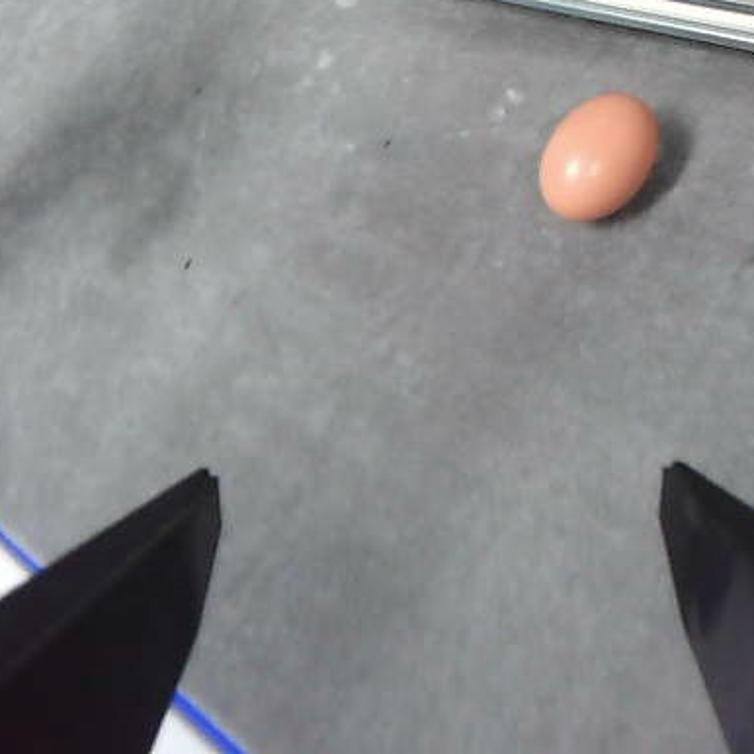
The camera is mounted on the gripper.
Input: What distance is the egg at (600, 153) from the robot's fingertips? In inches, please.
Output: roughly 10.0in
